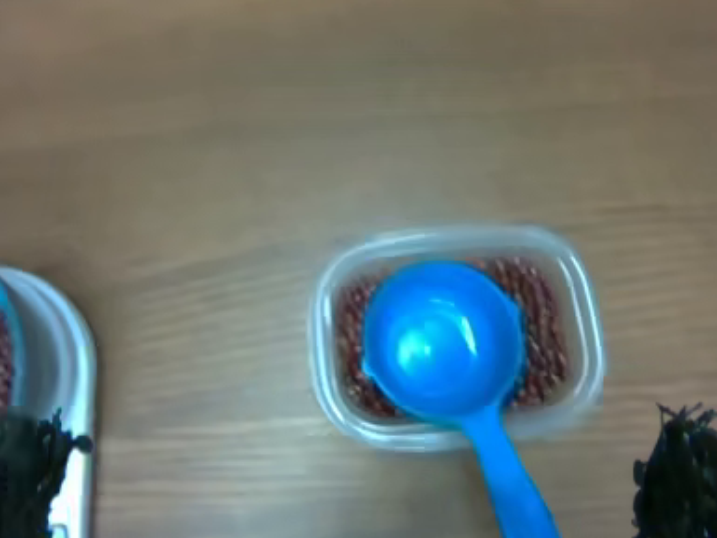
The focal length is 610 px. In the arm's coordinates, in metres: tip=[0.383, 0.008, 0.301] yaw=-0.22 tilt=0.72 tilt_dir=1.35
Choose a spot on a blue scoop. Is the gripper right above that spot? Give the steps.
Blue scoop: at (446, 354)
Going straight down, the gripper lands at: (363, 423)
Error right in the image ≈ 0.048 m
Error up in the image ≈ 0.038 m
Image right, in the arm's axes = (cos(yaw), sin(yaw)) = (cos(-0.22), sin(-0.22)) = (0.976, -0.218)
Image up, in the arm's axes = (-sin(yaw), cos(yaw)) = (0.218, 0.976)
Move = error right · image right + error up · image up = 0.048 · (0.976, -0.218) + 0.038 · (0.218, 0.976) = (0.055, 0.027) m
Target = tip + move = (0.383, 0.008) + (0.055, 0.027) = (0.438, 0.035) m
Distance to move = √(0.055² + 0.027²) = 0.061 m
Lined up (within 0.02 m)? 0.061 ≥ 0.02, so no
